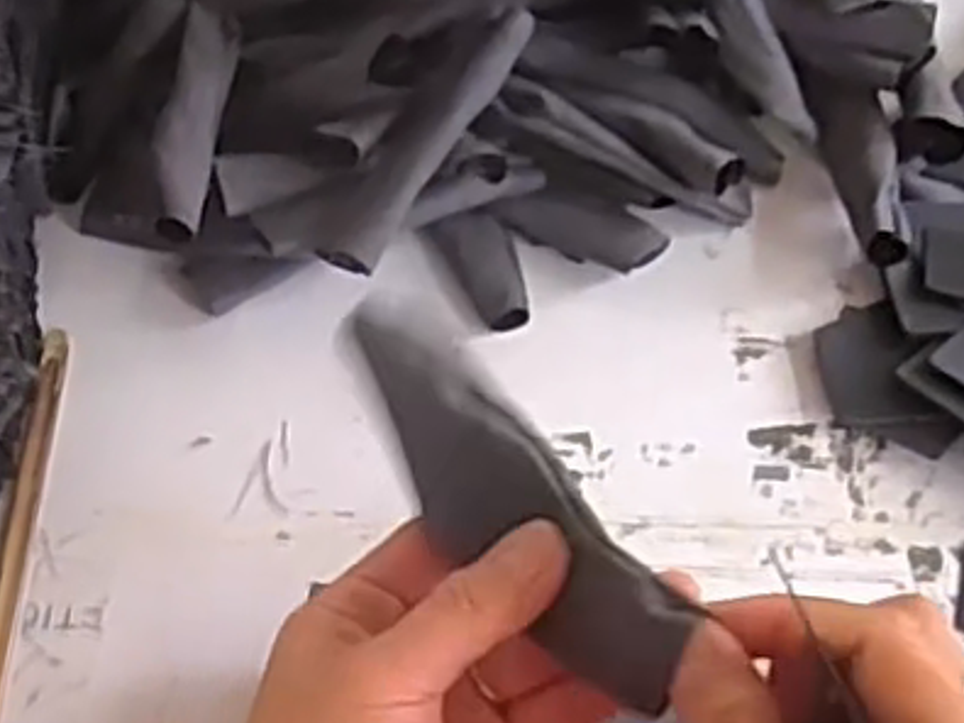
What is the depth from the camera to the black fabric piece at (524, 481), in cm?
38.3
